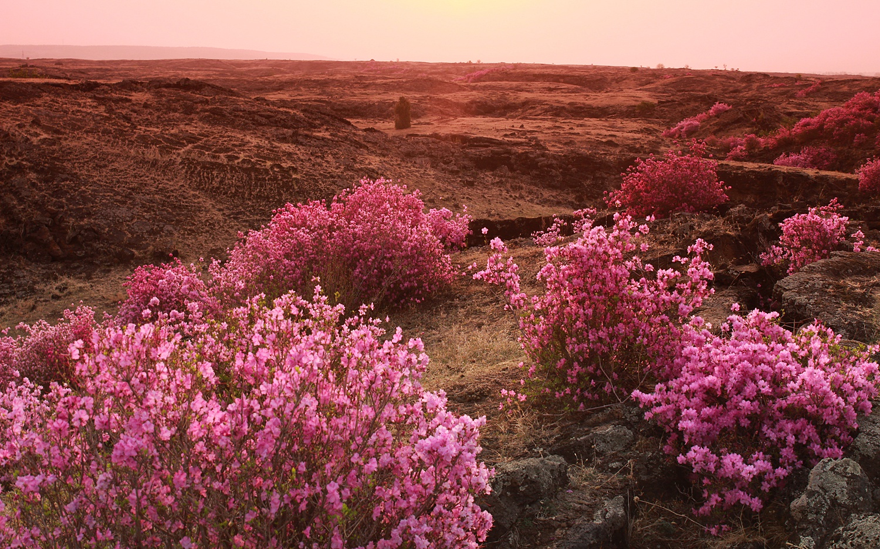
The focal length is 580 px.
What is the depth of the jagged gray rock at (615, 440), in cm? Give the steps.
Endpoints: (593, 444), (633, 433)
Real span ~ 24.8 cm
Span in the image = sqrt((633 - 593)**2 + (444 - 433)**2) = 41 px
Distance from the camera = focal length * real span / span in the image = 580 * 24.8 / 41 = 350.8 cm
